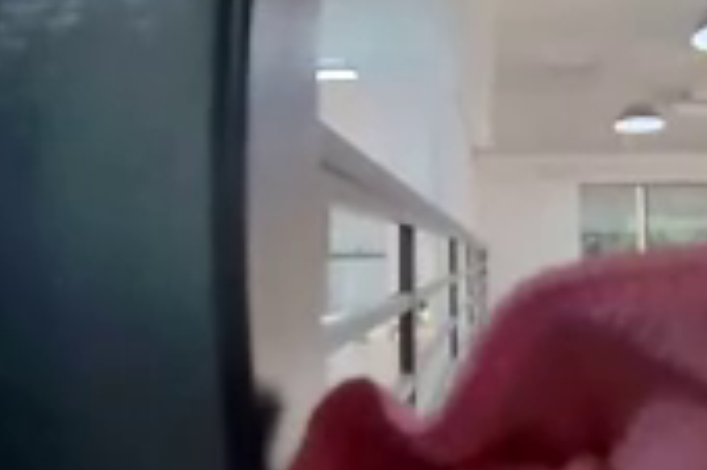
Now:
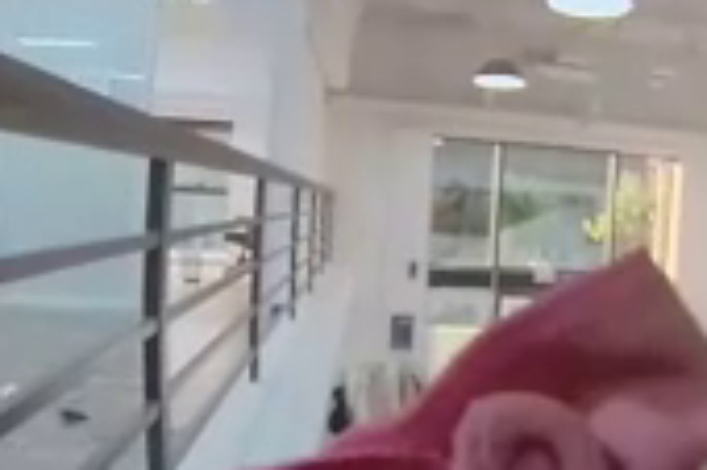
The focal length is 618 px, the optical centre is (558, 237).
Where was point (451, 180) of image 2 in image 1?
[595, 227]
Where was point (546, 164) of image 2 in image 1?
[687, 201]
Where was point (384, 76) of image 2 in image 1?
[525, 131]
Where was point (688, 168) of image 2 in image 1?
out of view
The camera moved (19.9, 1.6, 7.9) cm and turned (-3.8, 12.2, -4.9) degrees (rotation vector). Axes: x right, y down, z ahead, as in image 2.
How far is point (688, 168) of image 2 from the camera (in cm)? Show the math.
Match in image 1: out of view, so can't triangulate
Depth by eye ~ 812.4 cm
